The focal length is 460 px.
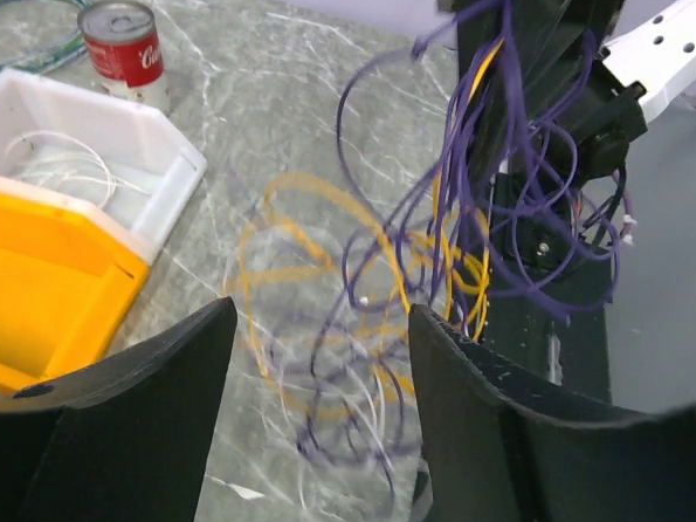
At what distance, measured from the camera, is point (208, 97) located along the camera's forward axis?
1.703 feet

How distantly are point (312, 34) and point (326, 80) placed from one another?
0.097 m

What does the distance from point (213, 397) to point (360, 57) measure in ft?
1.861

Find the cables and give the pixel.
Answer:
(352, 327)

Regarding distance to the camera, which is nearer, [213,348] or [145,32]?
[213,348]

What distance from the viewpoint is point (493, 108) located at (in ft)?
0.573

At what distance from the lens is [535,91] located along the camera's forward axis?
0.639 ft

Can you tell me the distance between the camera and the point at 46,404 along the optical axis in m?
0.065

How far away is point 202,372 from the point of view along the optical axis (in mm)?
116

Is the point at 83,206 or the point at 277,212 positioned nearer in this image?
the point at 83,206

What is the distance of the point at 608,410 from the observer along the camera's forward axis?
69 millimetres

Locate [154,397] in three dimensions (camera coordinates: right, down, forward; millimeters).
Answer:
(-37, 26, 86)

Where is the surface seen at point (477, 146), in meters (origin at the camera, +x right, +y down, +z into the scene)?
(0.052, -0.046, 0.184)

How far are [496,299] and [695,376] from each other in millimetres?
188

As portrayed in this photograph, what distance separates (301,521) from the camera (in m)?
0.313

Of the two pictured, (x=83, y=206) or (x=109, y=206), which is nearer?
(x=83, y=206)

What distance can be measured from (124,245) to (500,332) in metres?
0.325

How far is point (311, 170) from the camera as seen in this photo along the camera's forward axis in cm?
48.4
